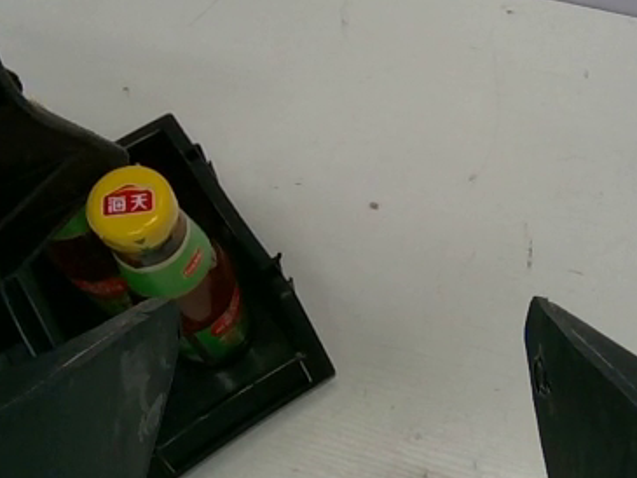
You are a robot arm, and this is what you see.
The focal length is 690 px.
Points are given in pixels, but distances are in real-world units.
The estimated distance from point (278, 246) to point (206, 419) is thirteen centimetres.
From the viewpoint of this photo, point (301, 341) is thirty-eight centimetres away.
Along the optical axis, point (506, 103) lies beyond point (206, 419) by twelve centimetres.
